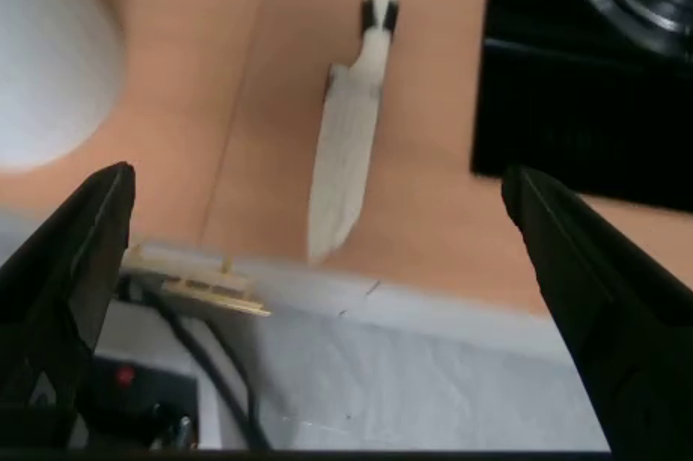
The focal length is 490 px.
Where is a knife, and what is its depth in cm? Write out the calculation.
Pixel: (350, 122)
Edge pixels: (324, 105), (378, 115)
Size in pixels = √((378 - 324)² + (115 - 105)²) = 55 px
Physical size ≈ 4.4 cm
Distance from the camera = focal length · physical size / size in pixels = 490 · 4.4 / 55 = 39.2 cm
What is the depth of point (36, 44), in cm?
31.4
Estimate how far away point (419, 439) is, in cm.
110.9
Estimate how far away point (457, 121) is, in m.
0.40
